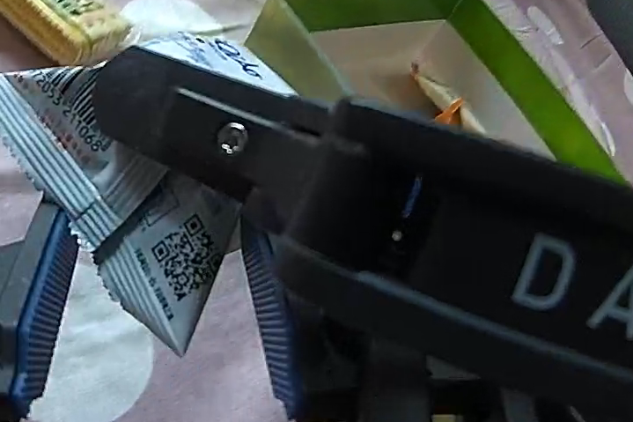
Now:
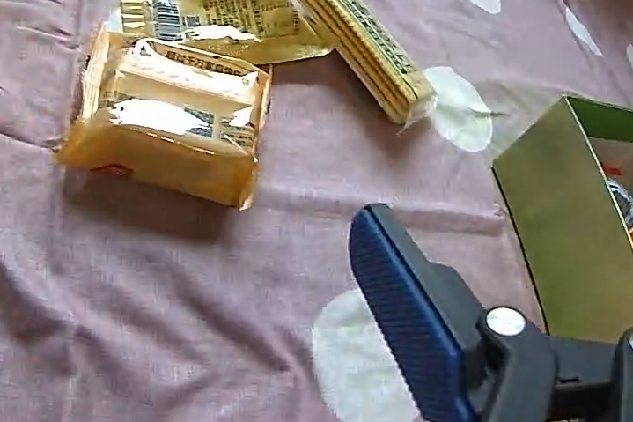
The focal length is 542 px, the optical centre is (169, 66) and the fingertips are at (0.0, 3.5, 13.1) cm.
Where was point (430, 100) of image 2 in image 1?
[127, 34]
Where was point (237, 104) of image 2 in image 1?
out of view
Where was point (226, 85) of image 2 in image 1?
out of view
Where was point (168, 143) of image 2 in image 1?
out of view
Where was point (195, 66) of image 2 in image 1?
out of view
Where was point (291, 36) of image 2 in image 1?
out of view
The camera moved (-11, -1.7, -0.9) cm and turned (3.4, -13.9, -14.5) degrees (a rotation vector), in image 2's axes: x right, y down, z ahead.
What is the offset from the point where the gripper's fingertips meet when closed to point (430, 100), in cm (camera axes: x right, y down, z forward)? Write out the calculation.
Match in image 1: (127, 34)
Lens distortion: too large to triangulate
Estimated depth ≈ 30.2 cm
Right of the camera ≈ 15.9 cm
Down from the camera ≈ 2.1 cm
Offset = (right, down, depth) − fingertips = (15.9, 2.1, 30.2) − (0.0, 3.5, 13.1) = (15.9, -1.4, 17.1) cm
Between the fingers? no
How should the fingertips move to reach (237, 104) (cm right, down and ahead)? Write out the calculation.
Match in image 1: out of view, so can't triangulate
Estimated depth ≈ 23.2 cm
Right of the camera = (x − centre x) × depth / focal length = (237 − 169) × 23.2 / 542 = 2.9 cm
Down from the camera = (y − centre y) × depth / focal length = (104 − 66) × 23.2 / 542 = 1.6 cm
Offset = (right, down, depth) − fingertips = (2.9, 1.6, 23.2) − (0.0, 3.5, 13.1) = (2.9, -1.9, 10.1) cm
Between the fingers? no
